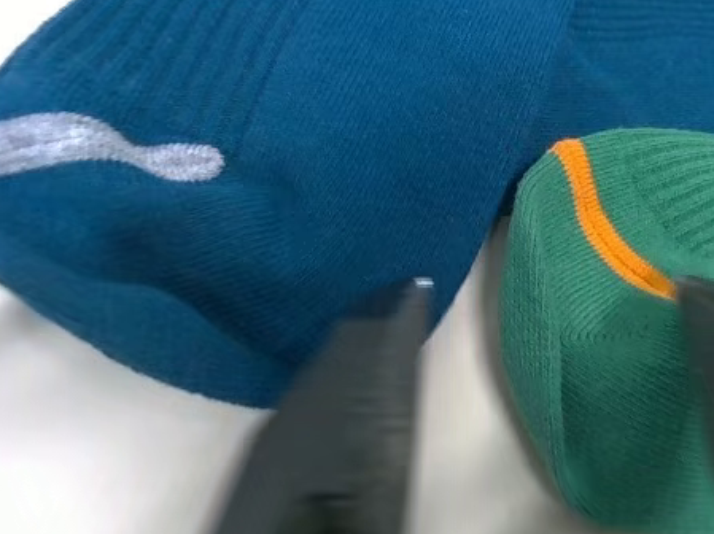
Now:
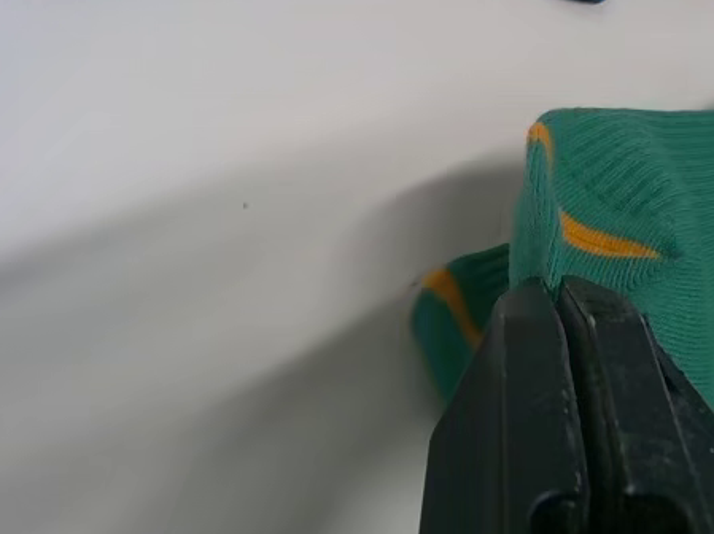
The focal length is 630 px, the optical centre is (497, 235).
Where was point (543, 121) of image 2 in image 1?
moved
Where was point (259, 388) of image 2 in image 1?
out of view
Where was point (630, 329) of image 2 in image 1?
on the gripper
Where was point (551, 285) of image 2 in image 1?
on the gripper
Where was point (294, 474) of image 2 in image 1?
out of view
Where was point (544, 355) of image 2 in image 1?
on the gripper
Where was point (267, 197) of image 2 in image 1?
out of view
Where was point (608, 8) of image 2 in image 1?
out of view
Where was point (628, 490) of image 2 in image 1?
on the gripper
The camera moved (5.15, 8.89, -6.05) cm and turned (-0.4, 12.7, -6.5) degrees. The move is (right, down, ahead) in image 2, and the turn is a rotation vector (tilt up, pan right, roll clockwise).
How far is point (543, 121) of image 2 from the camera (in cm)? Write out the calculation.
Same point in image 1: it moved, so can't triangulate
Depth by eye ~ 13.4 cm
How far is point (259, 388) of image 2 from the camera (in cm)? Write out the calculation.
Same point in image 1: out of view, so can't triangulate
Depth by eye ~ 13.4 cm
